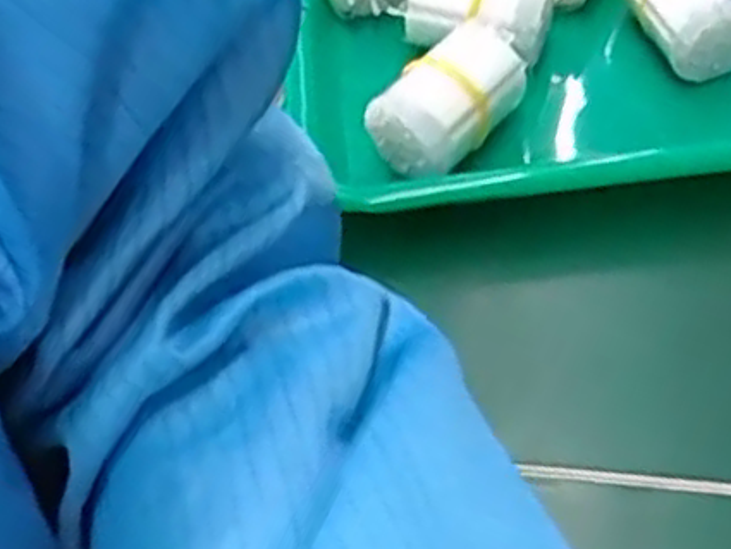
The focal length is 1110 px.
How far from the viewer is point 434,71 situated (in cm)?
41.0

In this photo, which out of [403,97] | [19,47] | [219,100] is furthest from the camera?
[403,97]

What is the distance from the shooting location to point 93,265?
0.835ft

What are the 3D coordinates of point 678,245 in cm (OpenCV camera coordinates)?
(12.0, -1.1, 41.7)

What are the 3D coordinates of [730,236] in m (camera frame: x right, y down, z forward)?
(0.139, -0.015, 0.412)

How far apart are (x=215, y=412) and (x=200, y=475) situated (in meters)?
0.021

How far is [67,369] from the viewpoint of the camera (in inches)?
10.39

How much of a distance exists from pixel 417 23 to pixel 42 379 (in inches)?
9.66

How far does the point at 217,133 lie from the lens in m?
0.258

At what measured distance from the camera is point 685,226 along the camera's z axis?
1.366 feet

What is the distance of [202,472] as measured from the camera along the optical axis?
0.773ft

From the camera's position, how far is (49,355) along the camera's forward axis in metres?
0.256

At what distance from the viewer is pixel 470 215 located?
0.431 meters

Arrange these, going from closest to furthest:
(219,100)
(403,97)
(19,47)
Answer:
(19,47) < (219,100) < (403,97)

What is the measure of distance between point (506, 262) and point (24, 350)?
0.727 ft

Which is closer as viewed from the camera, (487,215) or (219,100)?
(219,100)

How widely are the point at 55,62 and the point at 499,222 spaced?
248 millimetres

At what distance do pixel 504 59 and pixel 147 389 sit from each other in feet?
0.750

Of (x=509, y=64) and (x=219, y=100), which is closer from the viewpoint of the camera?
(x=219, y=100)

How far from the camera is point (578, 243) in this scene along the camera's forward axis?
1.389 feet

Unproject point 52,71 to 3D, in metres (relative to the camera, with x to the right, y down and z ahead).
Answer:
(-0.055, -0.036, 0.207)

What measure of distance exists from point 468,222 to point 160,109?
8.34 inches
